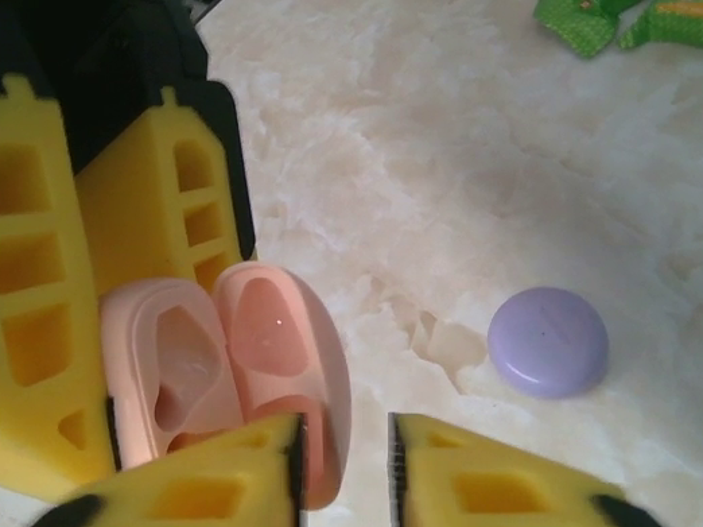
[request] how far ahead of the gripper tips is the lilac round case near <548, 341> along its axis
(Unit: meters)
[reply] around 0.11 meters
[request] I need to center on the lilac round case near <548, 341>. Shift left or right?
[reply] right
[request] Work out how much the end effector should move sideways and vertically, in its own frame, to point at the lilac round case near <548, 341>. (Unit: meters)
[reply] right by 0.08 meters, down by 0.06 meters
